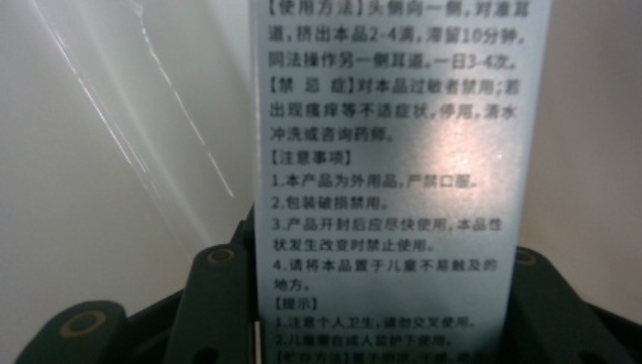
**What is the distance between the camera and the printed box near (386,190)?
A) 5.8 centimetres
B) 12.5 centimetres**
A

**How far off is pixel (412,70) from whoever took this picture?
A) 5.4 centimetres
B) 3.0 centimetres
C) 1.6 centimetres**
A

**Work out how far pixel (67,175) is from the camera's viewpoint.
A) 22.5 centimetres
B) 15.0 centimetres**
B

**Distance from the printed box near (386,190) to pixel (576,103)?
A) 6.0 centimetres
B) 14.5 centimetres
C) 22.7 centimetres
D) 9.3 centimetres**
B

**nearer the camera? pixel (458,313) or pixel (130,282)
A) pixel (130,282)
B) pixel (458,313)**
B

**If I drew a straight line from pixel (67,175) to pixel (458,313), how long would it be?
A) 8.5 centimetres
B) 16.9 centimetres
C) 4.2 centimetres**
B

